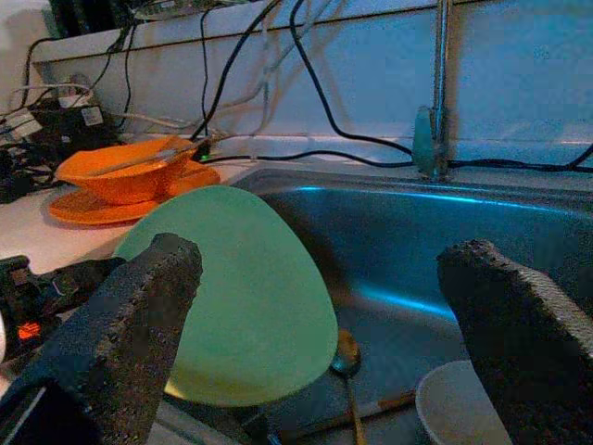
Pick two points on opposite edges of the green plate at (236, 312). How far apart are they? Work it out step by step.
True size ~ 21.6 cm
Opposite edges: (191, 192), (269, 401)
Size in the image = sqrt((269 - 191)**2 + (401 - 192)**2) = 223 px
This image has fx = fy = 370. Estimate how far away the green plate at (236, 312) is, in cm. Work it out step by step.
Depth = focal length * true size / size in the image = 370 * 21.6 / 223 = 35.8 cm
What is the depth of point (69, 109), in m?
0.71
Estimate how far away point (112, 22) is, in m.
0.76
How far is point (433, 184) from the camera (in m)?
0.44
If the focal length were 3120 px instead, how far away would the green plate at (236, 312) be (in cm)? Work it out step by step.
Depth = focal length * true size / size in the image = 3120 * 21.6 / 223 = 302.2 cm
